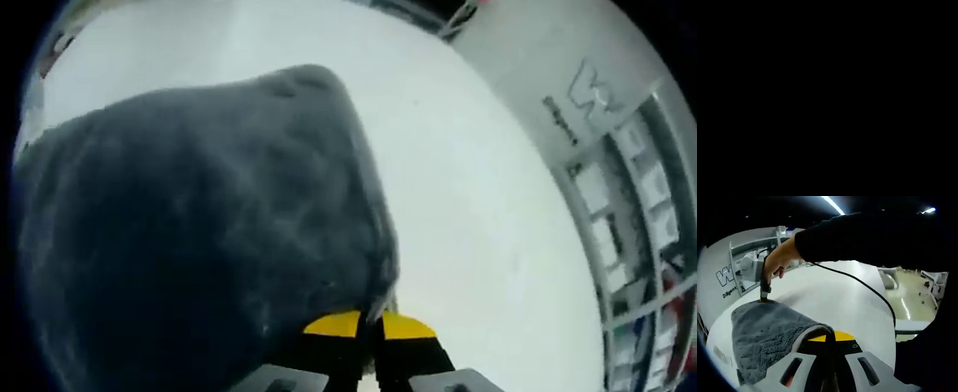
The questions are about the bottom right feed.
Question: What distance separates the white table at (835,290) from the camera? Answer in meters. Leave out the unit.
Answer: 0.271

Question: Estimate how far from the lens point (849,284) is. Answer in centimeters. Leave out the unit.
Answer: 29.3

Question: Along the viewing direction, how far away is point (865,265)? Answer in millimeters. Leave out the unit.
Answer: 543

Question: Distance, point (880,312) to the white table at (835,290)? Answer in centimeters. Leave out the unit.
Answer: 15.8

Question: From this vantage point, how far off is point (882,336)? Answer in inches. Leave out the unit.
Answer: 3.9

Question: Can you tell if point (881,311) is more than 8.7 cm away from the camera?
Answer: yes

